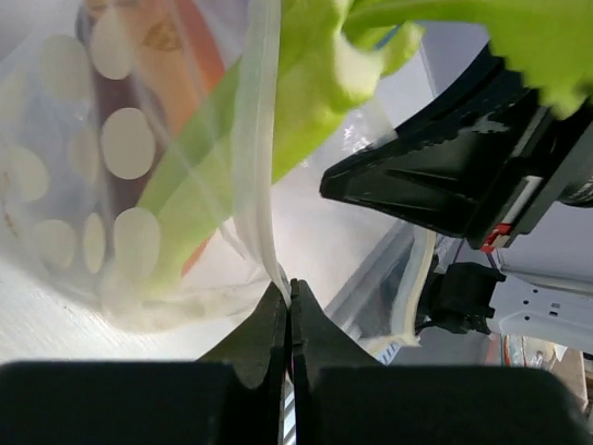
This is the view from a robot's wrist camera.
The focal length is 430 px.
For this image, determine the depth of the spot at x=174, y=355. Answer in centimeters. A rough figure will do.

39 centimeters.

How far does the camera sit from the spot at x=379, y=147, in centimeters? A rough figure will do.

22 centimeters.

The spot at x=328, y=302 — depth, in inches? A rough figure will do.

21 inches.

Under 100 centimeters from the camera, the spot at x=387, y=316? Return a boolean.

True

